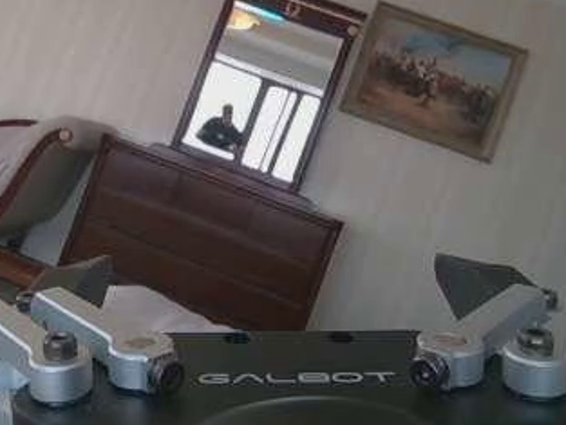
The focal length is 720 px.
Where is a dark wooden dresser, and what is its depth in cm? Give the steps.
Position in the image: (239, 250)
Edge pixels: (86, 194), (321, 283)
Size in pixels = √((321 - 86)² + (283 - 194)²) = 251 px
True size ≈ 112.6 cm
Depth = focal length × true size / size in pixels = 720 × 112.6 / 251 = 323.0 cm
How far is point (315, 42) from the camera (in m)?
3.662
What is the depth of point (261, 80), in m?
3.677
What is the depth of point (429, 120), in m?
3.605
